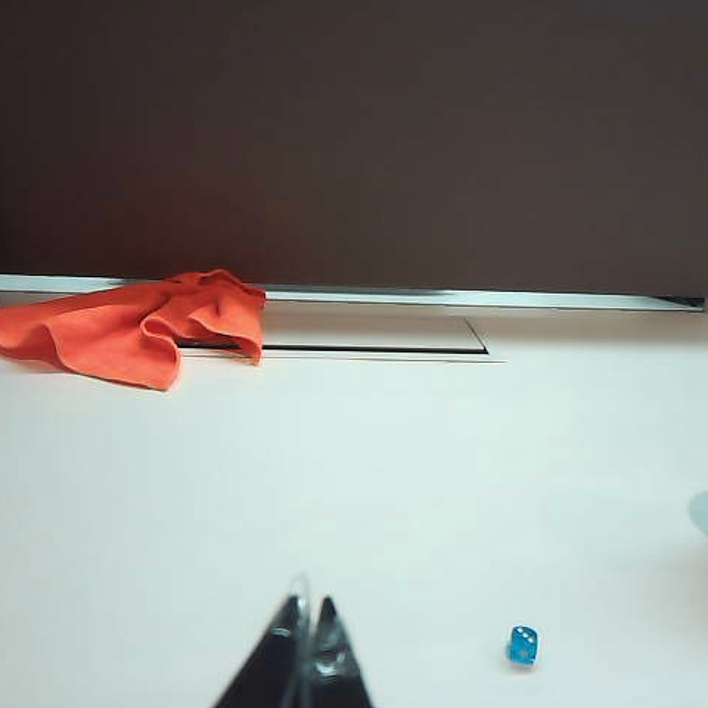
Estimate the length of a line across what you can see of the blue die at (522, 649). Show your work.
Actual span ≈ 1.6 cm
Edge pixels: (519, 663), (527, 627)
Span in pixels = √((527 - 519)² + (663 - 627)²) = 37 px
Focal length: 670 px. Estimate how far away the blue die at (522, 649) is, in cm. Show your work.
Depth = focal length × actual span / span in pixels = 670 × 1.6 / 37 = 29.0 cm
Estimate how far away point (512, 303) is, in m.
0.785
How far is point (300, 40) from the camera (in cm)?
60.9
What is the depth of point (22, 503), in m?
0.389
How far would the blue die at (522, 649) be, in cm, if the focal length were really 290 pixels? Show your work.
Depth = focal length × actual span / span in pixels = 290 × 1.6 / 37 = 12.5 cm
